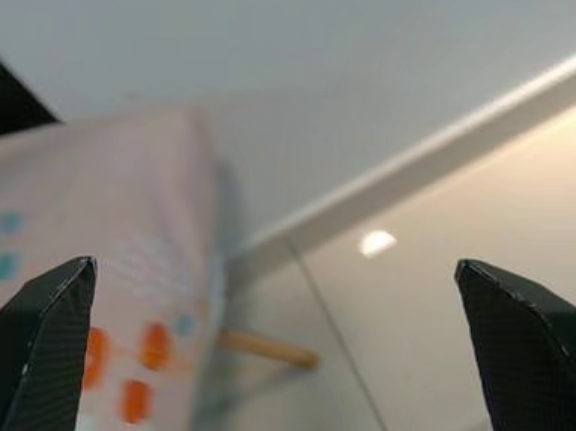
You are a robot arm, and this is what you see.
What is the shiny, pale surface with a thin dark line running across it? A tiled floor.
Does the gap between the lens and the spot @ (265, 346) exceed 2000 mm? No
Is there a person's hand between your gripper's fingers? No, there isn't.
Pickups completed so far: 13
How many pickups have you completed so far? I have completed 13 pickups so far.
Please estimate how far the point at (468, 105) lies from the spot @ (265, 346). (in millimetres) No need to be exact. Approx. 471 mm
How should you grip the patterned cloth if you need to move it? Pinch a loose fold gently.
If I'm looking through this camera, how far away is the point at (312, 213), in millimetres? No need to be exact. Approx. 988 mm
